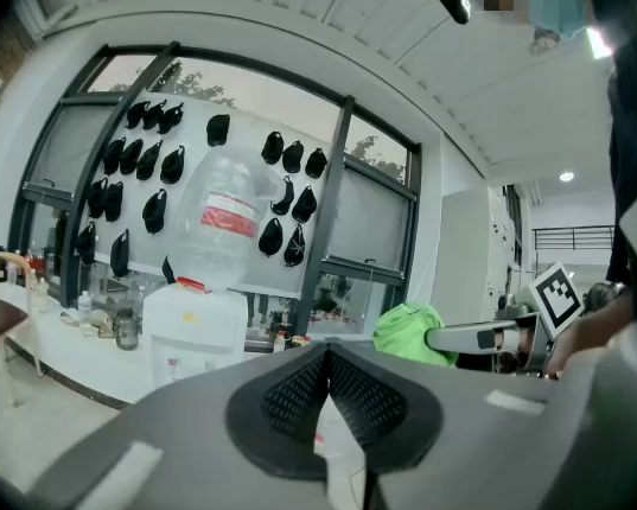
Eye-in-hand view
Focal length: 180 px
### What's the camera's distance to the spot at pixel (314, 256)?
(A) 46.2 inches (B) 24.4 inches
A

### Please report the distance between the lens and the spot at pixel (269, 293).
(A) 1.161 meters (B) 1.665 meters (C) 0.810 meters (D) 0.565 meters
A

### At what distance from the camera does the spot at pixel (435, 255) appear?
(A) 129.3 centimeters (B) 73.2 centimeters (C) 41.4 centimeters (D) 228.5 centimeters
A

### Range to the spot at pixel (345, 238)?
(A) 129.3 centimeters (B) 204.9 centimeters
A

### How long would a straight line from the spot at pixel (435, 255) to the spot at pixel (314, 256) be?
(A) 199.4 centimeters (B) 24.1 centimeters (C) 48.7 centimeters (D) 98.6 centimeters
D

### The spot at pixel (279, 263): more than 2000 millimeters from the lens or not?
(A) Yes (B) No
B

